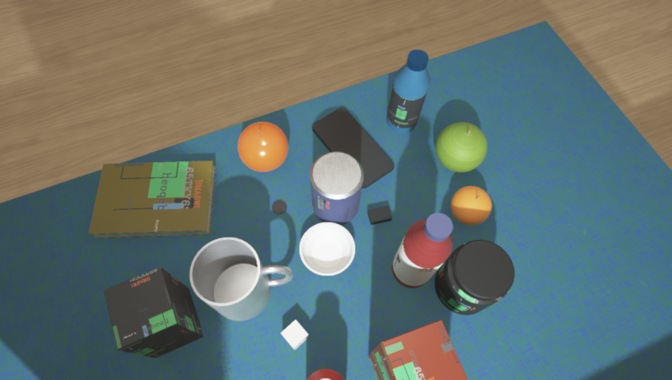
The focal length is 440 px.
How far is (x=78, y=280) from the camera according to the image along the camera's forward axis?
0.644 meters

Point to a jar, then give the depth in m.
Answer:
(474, 277), 0.547 m

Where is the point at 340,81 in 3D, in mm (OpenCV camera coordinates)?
(19, -476, 1937)

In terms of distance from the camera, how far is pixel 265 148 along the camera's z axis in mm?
665

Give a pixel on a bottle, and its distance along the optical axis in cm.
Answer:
(409, 93), 66.1 cm

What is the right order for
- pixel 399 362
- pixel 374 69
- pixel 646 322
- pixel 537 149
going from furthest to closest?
pixel 374 69, pixel 537 149, pixel 646 322, pixel 399 362

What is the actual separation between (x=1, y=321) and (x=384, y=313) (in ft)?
1.769

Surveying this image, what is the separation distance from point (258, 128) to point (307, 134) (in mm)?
108

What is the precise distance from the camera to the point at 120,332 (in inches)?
19.64

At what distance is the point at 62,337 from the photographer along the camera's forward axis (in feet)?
2.000

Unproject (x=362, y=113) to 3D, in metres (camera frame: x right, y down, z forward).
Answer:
(0.047, -0.135, 0.776)

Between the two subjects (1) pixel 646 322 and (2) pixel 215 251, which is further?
(1) pixel 646 322

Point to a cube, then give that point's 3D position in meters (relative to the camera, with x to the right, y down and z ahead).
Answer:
[295,334], at (-0.055, 0.194, 0.591)

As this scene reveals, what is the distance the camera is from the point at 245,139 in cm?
67.2

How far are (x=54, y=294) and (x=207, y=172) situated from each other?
0.277 m

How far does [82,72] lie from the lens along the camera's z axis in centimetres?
193.9

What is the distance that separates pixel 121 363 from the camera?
59.6cm

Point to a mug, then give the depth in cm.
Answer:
(234,278), 64.4 cm

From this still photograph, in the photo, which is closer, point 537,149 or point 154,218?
point 154,218

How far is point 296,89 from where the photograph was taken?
6.284ft

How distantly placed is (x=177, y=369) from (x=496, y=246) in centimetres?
45.4
